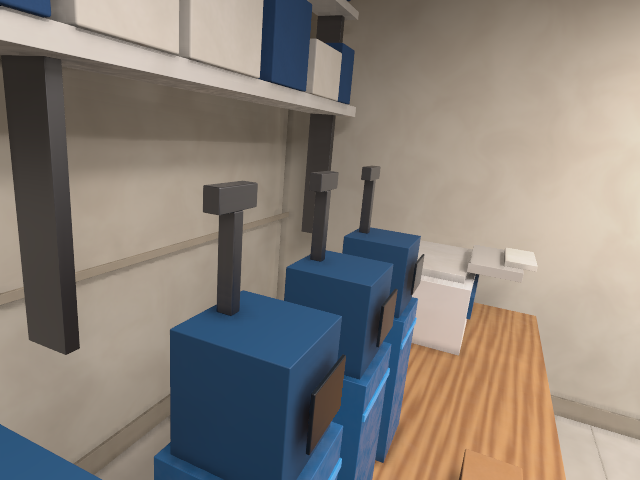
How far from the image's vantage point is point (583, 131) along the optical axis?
265.2 cm

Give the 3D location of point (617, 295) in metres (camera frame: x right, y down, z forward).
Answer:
(1.975, 0.368, 2.753)

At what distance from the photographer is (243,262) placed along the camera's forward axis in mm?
3219

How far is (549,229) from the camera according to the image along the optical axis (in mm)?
2838

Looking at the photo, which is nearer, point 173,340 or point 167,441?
point 173,340

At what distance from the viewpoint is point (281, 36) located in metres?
1.872

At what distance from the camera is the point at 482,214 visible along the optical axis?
299.2cm

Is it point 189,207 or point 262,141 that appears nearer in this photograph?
point 189,207

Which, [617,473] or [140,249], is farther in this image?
[617,473]

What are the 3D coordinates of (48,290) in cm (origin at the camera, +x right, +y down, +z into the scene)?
(-83.8, 15.6, 127.9)

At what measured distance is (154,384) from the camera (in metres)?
2.530

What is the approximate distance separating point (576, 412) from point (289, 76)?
9.856 ft

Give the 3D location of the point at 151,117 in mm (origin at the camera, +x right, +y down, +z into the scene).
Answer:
(-873, -634, 2148)

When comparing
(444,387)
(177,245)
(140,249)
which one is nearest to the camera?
(444,387)

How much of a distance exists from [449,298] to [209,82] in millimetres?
1450

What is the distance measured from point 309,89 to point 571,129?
1.733m

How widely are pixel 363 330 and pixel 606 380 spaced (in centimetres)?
286.2

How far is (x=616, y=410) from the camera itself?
113.76 inches

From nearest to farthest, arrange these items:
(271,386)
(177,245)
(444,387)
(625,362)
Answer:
1. (271,386)
2. (444,387)
3. (177,245)
4. (625,362)

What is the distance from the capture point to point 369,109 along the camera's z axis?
317.1cm

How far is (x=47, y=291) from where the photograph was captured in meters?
1.282

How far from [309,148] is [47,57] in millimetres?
2061

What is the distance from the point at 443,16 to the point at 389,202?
1.338 meters
